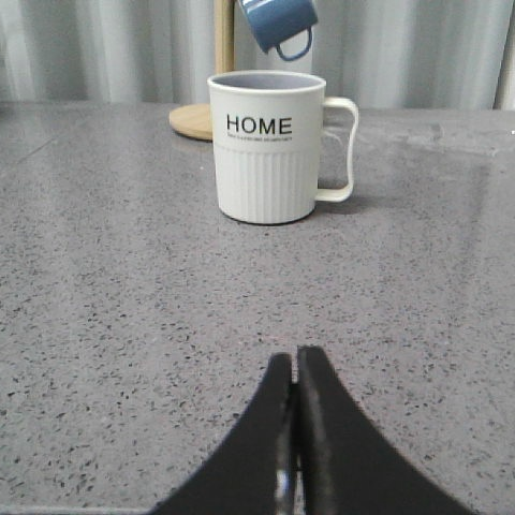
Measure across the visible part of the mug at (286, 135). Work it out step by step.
True size ≈ 11.8 cm
Opposite edges: (281, 71), (293, 220)
Apparent size = √((293 − 281)² + (220 − 71)²) = 149 px
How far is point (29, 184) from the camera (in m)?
0.446
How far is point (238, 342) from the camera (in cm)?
26.4
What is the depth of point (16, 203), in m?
0.408
